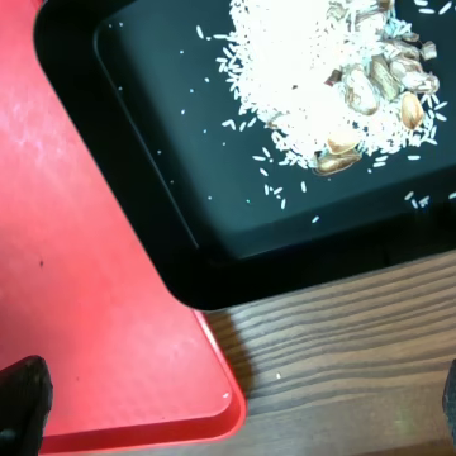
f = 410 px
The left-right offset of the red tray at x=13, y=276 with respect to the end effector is 18.8 cm left.
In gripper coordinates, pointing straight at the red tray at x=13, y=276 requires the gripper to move down.
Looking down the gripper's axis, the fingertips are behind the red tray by 20.8 cm.
